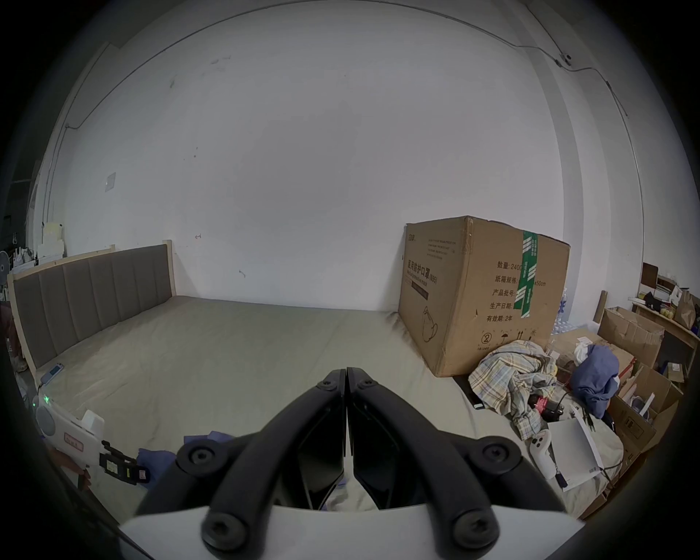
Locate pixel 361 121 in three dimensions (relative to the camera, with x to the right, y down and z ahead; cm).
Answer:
(6.3, -88.6, 93.2)

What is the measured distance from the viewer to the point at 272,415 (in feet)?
1.294

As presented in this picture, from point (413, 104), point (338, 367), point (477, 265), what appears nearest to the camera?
point (477, 265)

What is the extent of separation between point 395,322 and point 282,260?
2.240 feet

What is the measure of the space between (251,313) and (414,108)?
147.5 cm

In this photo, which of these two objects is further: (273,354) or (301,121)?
(301,121)

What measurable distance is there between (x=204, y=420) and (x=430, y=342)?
27.97 inches

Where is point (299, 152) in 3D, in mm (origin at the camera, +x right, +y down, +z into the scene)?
(-278, -699, 970)

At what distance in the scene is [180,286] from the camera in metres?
1.112

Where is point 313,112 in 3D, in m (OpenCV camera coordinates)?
(-0.209, -0.955, 0.914)

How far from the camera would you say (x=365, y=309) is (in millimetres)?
1168

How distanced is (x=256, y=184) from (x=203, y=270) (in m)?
0.624

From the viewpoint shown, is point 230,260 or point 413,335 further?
point 230,260

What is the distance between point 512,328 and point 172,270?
6.064 feet

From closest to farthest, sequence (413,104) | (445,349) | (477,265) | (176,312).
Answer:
(477,265)
(445,349)
(176,312)
(413,104)

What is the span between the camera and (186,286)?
111.5 centimetres

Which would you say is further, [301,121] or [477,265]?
[301,121]

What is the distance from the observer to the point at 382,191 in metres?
1.027

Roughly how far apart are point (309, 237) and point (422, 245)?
58.3 cm

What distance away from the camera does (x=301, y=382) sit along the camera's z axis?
1.719 ft

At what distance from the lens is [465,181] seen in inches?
39.65

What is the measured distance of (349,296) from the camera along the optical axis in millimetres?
1148

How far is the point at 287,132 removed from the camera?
93.9cm
